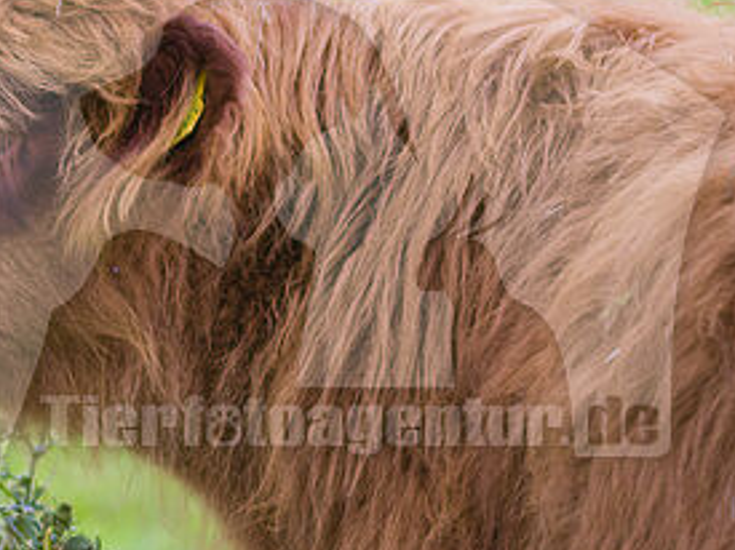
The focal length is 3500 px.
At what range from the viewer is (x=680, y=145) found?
4.80 m

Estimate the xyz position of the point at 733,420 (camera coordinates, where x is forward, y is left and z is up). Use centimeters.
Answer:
(446, -46, -18)

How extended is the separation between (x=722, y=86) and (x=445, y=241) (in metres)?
0.52

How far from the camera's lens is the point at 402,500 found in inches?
200

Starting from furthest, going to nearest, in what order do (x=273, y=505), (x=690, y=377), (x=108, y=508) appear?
(x=108, y=508) → (x=273, y=505) → (x=690, y=377)

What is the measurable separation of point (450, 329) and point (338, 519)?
0.38 meters

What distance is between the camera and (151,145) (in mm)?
5132

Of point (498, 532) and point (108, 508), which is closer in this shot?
point (498, 532)

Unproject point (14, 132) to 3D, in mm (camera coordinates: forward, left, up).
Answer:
(5160, 521, 211)

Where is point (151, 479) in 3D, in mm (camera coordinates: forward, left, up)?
(5855, 362, -342)

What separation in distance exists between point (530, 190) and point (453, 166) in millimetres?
157

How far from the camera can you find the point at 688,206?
4.59 m

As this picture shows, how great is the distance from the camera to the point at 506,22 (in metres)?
5.44

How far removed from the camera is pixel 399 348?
16.8 ft

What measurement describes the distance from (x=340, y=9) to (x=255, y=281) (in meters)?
0.53

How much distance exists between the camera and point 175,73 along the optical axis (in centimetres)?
522

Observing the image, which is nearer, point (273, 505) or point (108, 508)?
point (273, 505)

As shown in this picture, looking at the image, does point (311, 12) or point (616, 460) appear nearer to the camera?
point (616, 460)

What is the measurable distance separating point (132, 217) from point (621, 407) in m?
0.93

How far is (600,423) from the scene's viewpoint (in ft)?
15.1

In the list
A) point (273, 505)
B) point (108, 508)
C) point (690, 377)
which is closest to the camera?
point (690, 377)

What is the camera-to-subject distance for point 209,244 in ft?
17.3

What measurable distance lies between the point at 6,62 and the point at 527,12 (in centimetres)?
85
